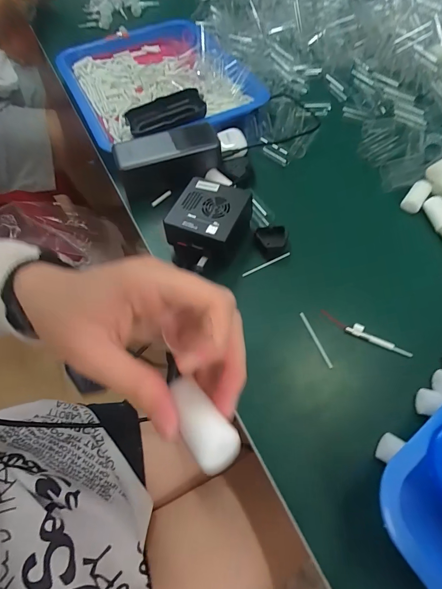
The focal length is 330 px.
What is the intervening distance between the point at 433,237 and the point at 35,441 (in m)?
0.520

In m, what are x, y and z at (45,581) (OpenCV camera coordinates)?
(-0.156, 0.255, 0.289)

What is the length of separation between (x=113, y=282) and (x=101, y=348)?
0.031 metres

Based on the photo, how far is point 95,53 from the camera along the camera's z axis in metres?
0.576

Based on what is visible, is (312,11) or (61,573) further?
(312,11)

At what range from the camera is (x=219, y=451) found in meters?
0.139

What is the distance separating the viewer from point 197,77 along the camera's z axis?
0.508m

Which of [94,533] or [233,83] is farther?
[233,83]

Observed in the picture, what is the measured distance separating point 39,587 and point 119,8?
929mm

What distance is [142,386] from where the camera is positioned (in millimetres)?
149

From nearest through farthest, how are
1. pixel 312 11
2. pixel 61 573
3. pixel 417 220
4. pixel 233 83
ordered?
pixel 61 573 → pixel 417 220 → pixel 233 83 → pixel 312 11

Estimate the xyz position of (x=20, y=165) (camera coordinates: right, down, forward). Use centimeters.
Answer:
(-50.0, -32.4, 81.3)

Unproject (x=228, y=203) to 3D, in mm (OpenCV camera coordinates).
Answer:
(8, -96, 343)

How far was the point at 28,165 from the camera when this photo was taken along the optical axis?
82.0 cm

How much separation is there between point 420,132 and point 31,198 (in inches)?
34.10

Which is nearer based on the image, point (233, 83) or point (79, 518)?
point (79, 518)

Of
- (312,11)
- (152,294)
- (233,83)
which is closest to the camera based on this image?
(152,294)

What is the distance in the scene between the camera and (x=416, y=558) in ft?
0.642

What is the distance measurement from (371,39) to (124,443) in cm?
76.4

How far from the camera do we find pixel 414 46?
503 millimetres

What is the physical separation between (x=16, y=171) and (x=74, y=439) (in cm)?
72.3

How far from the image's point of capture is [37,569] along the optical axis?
292mm

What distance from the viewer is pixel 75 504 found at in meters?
0.328
